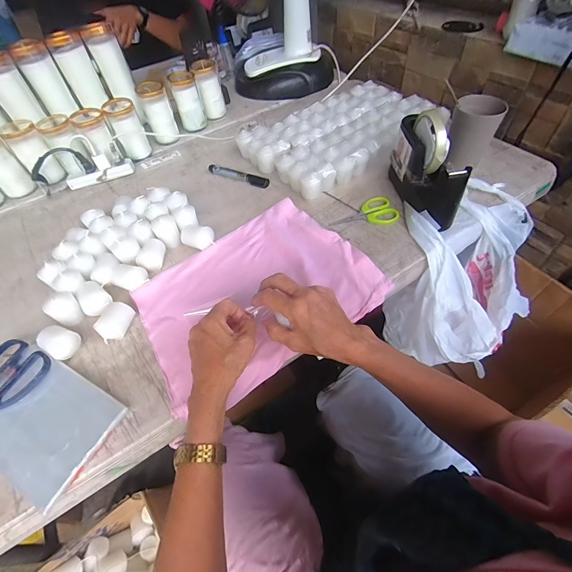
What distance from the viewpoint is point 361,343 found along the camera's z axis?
1.150ft

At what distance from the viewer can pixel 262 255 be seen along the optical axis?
500 millimetres

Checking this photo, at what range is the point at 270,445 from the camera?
0.535 meters

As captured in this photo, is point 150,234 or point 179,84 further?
point 179,84

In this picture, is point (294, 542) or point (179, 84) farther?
point (179, 84)

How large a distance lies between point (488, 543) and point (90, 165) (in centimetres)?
83.3

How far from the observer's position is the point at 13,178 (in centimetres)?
65.8

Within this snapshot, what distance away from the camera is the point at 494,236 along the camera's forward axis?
1.733 feet

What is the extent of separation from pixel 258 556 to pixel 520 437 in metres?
0.326

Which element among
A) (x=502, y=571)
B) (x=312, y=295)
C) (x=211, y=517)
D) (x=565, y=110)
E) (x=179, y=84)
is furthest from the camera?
(x=179, y=84)

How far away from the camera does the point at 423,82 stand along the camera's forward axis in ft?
2.767

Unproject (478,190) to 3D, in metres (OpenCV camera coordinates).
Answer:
(0.337, -0.168, 0.554)

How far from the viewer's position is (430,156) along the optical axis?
1.603ft

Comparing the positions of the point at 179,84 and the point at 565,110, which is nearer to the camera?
the point at 565,110

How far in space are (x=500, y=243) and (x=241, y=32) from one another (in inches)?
41.19

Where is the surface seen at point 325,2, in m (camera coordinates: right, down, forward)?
(0.128, -0.929, 1.037)

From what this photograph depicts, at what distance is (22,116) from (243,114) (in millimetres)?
503

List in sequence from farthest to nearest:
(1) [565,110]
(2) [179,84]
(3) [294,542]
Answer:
(2) [179,84]
(1) [565,110]
(3) [294,542]

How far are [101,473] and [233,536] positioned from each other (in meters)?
0.181

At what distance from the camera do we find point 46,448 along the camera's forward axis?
353 mm

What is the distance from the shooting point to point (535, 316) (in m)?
0.719

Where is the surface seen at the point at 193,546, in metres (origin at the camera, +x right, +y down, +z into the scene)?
(-0.074, 0.209, 0.254)

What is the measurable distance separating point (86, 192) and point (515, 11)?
0.957m
